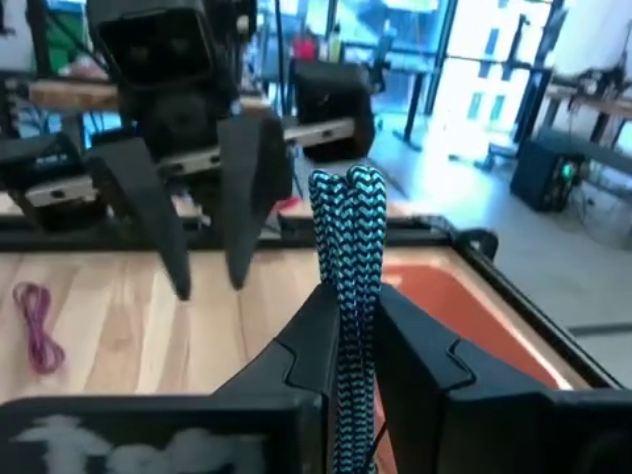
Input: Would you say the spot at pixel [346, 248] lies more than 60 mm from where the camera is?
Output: Yes.
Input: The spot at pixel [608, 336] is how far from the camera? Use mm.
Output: Looks like 2018 mm.
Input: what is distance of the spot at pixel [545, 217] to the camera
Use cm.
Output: Approximately 329.7 cm.
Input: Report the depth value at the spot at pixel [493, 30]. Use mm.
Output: That's 4486 mm.
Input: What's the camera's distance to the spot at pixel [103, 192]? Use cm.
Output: That's 20.3 cm.
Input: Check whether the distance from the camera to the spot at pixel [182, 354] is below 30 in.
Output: Yes.
